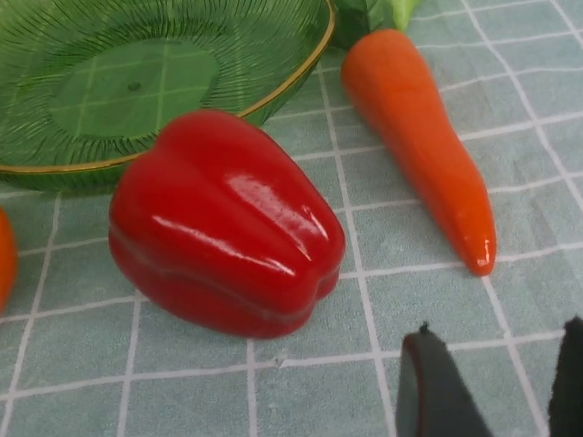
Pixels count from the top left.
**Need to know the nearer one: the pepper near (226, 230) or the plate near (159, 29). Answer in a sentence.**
Comparing the pepper near (226, 230) with the plate near (159, 29), the nearer to the camera is the pepper.

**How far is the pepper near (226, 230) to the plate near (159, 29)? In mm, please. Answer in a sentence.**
As the crow flies, the pepper near (226, 230) to the plate near (159, 29) is 267 mm.

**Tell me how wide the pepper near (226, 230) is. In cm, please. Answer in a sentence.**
In reality, the pepper near (226, 230) is 8.6 cm wide.

